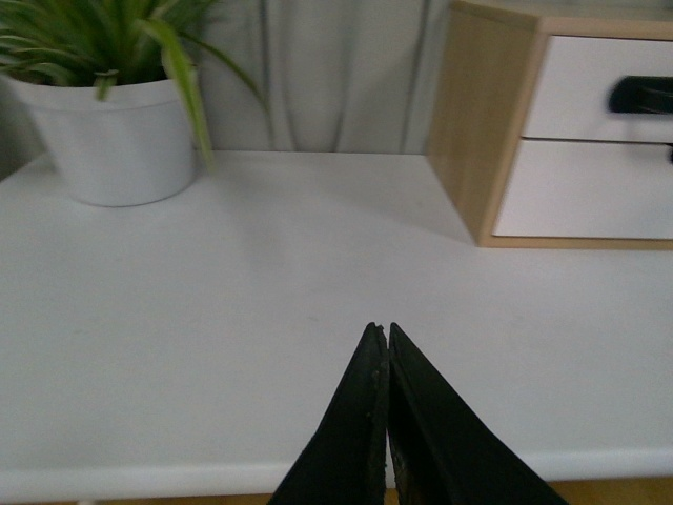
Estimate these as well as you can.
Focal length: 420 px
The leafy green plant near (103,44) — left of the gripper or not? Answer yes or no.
Yes.
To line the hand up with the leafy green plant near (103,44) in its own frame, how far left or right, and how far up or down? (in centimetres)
You'd move 22.6cm to the left and 4.6cm up.
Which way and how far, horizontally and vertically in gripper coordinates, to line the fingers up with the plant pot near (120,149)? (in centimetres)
It's 23.3cm to the left and 5.1cm down.
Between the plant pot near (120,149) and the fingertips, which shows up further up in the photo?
The plant pot near (120,149) is further up in the photo.
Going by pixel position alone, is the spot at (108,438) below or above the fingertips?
In the picture, the spot at (108,438) is below the fingertips.
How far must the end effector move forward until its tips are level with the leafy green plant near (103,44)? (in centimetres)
Around 35.6cm forward.
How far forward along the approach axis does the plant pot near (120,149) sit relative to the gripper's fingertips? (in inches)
Estimated 13.9in.
